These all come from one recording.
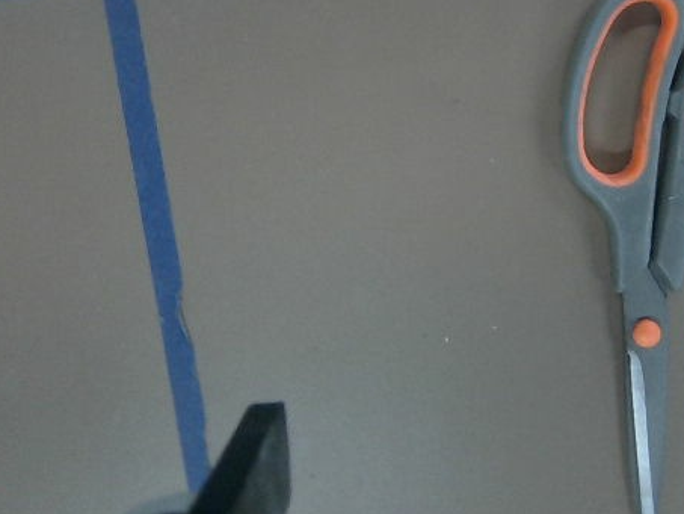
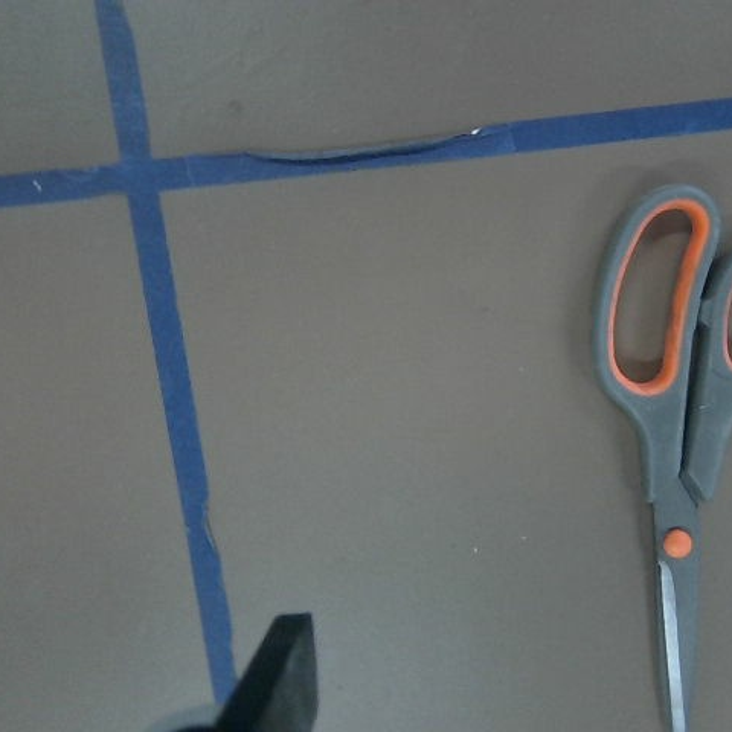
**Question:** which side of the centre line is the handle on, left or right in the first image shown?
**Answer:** right

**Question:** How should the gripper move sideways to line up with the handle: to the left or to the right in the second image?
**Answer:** right

